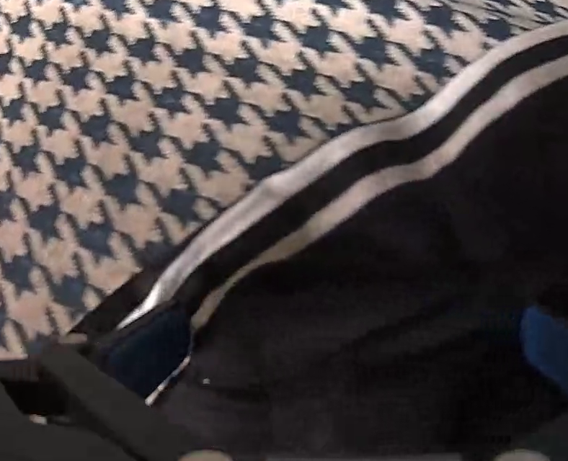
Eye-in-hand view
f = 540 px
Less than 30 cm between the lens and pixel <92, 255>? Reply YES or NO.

YES

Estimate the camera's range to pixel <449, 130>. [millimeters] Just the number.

182

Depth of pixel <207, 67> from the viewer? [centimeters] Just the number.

21.6

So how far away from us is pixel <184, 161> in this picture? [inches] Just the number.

7.7

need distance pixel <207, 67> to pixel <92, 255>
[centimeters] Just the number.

9.2

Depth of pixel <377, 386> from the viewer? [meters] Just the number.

0.143

